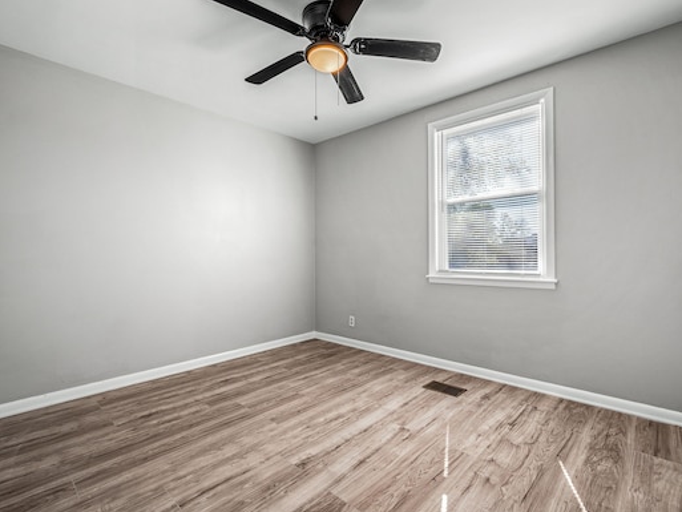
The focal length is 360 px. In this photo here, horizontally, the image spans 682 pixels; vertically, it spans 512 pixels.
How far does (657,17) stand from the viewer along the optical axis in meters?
2.23

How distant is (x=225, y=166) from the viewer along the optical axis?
405cm

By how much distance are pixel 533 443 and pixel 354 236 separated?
2.89 m

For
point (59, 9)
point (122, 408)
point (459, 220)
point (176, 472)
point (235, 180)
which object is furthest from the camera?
point (235, 180)

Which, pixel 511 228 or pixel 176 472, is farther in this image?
pixel 511 228

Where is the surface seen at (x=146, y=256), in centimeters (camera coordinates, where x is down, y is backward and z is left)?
(0, -347, 181)

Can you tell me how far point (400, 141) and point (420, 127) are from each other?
0.29 metres

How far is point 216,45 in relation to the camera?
2717 mm

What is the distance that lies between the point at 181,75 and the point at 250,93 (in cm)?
60

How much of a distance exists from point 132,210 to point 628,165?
410cm

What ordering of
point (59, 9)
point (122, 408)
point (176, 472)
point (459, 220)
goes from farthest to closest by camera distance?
point (459, 220) > point (122, 408) > point (59, 9) > point (176, 472)

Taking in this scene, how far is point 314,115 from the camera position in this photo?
13.0 ft

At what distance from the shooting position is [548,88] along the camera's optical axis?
9.36ft

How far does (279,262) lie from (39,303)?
2310 mm

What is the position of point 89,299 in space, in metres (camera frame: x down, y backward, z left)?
(0.36, -3.14, 2.10)

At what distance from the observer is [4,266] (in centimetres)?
277

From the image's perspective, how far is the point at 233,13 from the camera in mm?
2358

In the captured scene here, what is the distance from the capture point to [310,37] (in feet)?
7.22

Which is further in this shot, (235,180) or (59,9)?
(235,180)

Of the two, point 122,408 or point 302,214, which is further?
point 302,214

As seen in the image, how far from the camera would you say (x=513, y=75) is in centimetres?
303

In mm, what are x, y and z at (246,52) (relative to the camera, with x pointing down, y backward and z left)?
(-1586, -2792, 726)

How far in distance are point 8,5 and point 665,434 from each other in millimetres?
4989
